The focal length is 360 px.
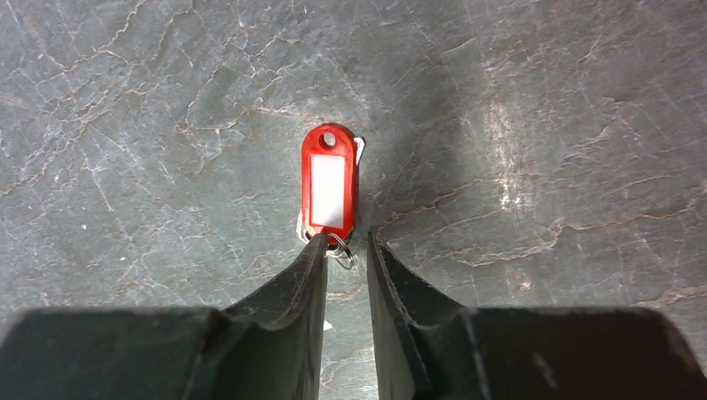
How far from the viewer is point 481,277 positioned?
146mm

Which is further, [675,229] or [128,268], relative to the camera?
[128,268]

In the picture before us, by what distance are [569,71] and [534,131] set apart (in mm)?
21

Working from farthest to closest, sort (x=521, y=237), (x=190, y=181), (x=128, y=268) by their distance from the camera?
(x=128, y=268)
(x=190, y=181)
(x=521, y=237)

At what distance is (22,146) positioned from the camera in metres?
0.179

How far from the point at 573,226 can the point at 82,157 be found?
0.718 ft

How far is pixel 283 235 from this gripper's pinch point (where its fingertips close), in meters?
0.031

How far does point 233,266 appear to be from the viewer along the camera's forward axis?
17.3 centimetres

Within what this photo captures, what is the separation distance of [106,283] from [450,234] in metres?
0.186

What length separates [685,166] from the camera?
118mm

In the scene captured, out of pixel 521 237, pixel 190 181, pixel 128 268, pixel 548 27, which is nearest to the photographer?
pixel 548 27

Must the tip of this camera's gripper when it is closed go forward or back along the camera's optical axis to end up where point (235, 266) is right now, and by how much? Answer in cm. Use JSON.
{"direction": "forward", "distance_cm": 2.3}

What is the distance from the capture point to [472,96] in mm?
126

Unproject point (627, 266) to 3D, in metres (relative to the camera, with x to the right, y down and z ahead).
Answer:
(0.102, 0.024, 0.132)

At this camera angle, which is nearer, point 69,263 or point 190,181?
point 190,181

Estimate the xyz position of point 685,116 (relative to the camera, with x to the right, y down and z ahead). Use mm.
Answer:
(107, -27, 114)

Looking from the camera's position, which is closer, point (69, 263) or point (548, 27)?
point (548, 27)

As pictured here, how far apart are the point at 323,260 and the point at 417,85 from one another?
7.0cm

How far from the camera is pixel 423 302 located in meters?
0.080

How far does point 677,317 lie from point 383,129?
0.131 m

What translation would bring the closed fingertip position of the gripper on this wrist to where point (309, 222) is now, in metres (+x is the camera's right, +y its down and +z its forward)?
(-0.016, -0.009, 0.003)

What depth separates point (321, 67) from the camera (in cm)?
13.4

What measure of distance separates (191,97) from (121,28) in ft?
0.130

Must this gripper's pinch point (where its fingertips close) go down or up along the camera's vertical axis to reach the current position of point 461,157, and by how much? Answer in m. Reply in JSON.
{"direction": "up", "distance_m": 0.034}

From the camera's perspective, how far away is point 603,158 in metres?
0.123

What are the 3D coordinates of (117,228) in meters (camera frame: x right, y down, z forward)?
(-0.120, 0.014, 0.182)

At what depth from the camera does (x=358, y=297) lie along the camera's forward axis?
0.163 meters
